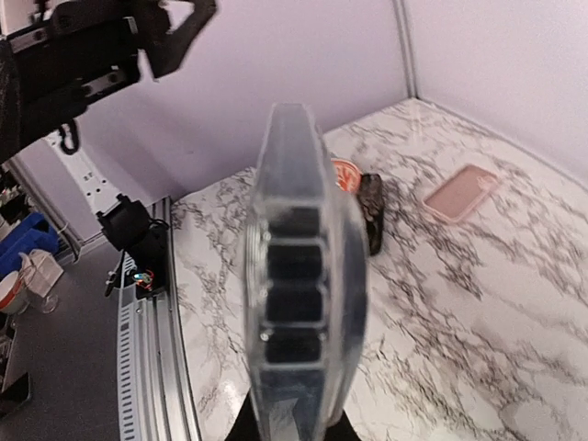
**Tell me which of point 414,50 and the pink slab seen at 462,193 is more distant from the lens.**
point 414,50

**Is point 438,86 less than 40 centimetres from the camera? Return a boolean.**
False

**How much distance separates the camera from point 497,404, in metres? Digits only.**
0.24

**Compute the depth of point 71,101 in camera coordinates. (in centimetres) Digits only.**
14

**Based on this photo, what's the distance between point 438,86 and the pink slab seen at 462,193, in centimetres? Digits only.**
40

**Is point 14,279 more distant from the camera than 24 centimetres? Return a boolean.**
True

